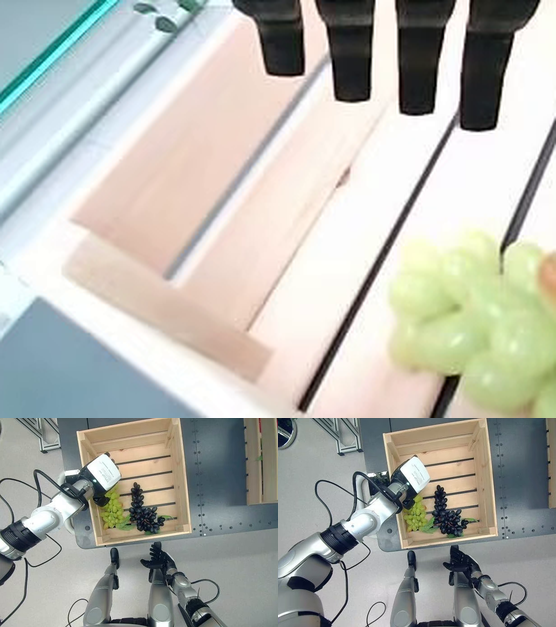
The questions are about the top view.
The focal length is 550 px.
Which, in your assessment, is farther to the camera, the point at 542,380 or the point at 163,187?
the point at 163,187

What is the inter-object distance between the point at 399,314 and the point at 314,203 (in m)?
0.097

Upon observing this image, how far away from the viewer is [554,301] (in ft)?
0.657

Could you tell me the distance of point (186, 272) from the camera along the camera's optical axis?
1.003 feet

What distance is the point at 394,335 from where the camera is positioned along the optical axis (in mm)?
245

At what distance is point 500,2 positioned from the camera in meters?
0.092

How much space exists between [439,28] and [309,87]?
22.8 centimetres

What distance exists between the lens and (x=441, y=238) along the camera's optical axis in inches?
10.15

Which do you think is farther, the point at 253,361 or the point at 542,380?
the point at 253,361

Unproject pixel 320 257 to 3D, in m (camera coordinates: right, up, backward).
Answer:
(0.024, -0.026, -0.299)

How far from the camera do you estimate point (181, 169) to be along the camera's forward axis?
301 mm

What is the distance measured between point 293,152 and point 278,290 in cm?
7.9

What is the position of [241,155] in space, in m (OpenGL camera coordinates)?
(-0.020, 0.032, -0.317)

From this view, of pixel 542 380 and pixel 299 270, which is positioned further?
pixel 299 270

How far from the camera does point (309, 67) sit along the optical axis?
334 millimetres

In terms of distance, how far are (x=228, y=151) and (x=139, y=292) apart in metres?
0.092

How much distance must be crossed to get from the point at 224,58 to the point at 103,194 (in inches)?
3.67

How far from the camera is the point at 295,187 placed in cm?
32.3

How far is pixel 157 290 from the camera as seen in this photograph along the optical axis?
0.266 m

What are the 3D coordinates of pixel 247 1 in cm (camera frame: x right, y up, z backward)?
(-0.6, 4.2, -10.9)

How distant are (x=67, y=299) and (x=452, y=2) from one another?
0.179 meters
